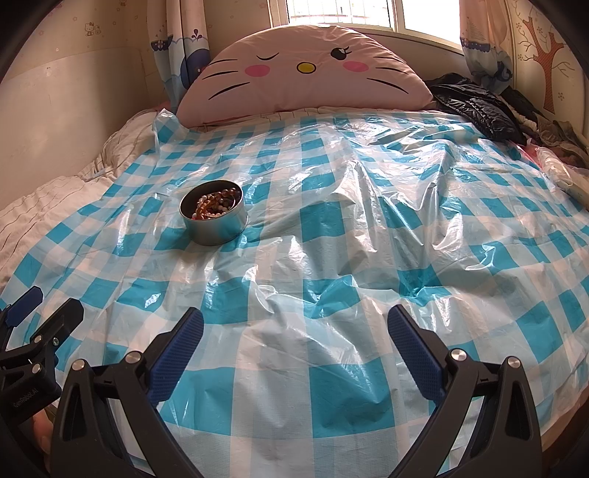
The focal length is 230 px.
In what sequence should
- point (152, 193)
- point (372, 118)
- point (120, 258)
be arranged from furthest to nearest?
point (372, 118)
point (152, 193)
point (120, 258)

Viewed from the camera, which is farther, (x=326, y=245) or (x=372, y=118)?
(x=372, y=118)

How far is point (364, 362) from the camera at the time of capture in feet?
0.480

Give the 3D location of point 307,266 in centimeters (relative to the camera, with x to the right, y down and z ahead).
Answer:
(1.3, 2.2, 25.5)

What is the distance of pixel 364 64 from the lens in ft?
2.122

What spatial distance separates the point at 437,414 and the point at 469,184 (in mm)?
437

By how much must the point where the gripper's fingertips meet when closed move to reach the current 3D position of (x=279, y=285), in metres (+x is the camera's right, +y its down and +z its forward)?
(-0.019, 0.005, 0.111)

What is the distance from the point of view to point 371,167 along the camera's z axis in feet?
1.308

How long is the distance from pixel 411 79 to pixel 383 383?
1032mm

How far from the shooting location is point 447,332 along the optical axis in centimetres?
15.7

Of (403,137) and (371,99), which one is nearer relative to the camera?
(403,137)

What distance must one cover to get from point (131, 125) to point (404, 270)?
1.034m

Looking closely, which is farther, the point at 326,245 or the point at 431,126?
the point at 431,126

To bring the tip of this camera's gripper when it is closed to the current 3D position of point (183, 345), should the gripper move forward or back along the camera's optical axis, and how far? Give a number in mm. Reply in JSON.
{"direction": "back", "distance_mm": 43}

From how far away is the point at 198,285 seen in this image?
0.246 metres

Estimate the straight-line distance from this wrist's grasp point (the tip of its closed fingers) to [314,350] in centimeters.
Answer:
5.2

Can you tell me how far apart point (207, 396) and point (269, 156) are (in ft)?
1.687

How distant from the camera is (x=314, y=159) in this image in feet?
1.511

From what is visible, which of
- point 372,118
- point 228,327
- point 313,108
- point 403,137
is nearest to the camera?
point 228,327

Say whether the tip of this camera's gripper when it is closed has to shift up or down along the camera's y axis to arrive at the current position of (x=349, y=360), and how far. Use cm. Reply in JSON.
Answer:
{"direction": "down", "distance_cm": 4.7}

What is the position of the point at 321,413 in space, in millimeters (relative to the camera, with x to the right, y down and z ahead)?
(17, 114, 123)

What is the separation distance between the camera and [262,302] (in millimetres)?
215

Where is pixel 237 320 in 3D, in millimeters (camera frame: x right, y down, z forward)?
(-56, 71, 205)

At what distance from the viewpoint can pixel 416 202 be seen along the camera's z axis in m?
0.280

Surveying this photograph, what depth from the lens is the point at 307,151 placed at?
1.668 feet

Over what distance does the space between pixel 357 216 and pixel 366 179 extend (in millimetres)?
86

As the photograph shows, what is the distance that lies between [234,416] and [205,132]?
0.940 metres
